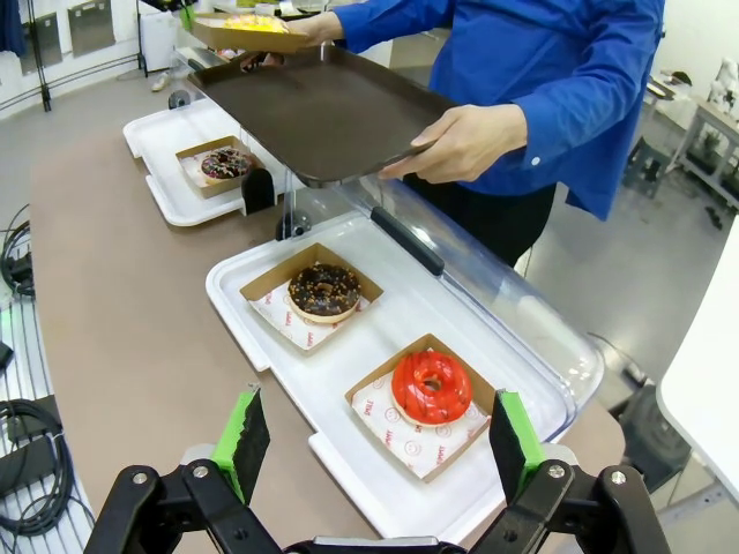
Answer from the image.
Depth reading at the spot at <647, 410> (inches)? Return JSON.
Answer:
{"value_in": 41.9}
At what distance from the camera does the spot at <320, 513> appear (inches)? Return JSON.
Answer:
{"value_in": 14.9}
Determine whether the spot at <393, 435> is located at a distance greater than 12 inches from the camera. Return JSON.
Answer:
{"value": true}
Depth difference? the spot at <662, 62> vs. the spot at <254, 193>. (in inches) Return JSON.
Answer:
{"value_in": 112.3}
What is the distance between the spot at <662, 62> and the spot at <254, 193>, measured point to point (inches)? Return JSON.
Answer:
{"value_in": 204.5}
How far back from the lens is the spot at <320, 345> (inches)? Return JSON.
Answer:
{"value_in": 19.8}
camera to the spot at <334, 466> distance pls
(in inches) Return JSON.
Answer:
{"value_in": 15.6}
